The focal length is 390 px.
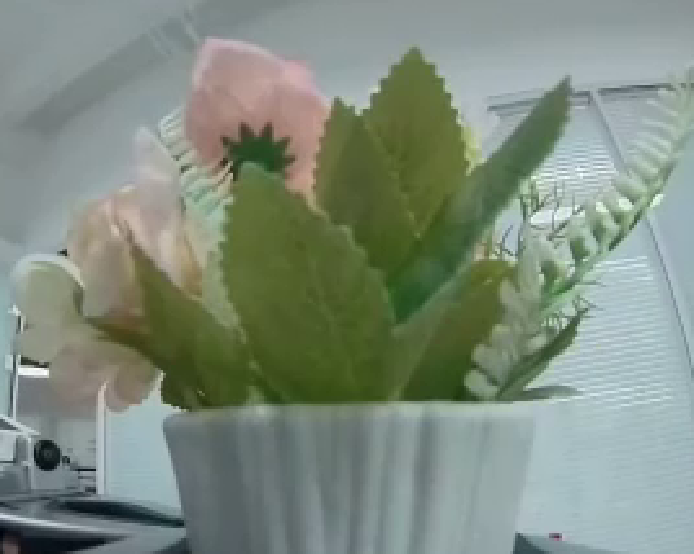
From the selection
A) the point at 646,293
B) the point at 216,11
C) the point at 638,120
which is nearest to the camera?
the point at 646,293

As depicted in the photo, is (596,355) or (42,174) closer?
(596,355)

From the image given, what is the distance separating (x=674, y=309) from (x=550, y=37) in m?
1.276

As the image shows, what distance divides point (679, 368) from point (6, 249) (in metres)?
3.388

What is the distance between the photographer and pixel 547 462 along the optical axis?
3.213 feet

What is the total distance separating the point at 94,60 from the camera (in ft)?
6.673

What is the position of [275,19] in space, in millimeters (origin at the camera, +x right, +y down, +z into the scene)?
(-407, -1510, 2117)

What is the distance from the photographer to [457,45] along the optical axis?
5.398ft

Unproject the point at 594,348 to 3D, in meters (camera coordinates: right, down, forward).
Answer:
(0.752, 0.197, 1.056)

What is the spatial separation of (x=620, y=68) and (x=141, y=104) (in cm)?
253.1

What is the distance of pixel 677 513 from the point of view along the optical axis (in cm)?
79.5

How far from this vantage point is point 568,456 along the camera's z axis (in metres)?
0.966

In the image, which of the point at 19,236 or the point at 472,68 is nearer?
the point at 472,68

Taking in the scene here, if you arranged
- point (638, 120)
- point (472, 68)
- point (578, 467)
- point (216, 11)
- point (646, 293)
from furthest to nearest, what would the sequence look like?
point (216, 11) > point (472, 68) > point (638, 120) > point (646, 293) > point (578, 467)

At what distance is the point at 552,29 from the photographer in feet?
5.070

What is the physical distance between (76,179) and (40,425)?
1.491 metres

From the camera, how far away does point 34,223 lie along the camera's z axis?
2206 mm

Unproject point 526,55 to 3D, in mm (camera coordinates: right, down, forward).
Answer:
(756, -968, 1523)

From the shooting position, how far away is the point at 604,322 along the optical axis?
1.073 meters

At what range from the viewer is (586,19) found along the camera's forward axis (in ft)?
4.992

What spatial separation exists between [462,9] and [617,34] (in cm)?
72.7

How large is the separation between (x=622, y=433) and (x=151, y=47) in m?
3.009

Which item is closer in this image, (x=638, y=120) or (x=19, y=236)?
(x=638, y=120)
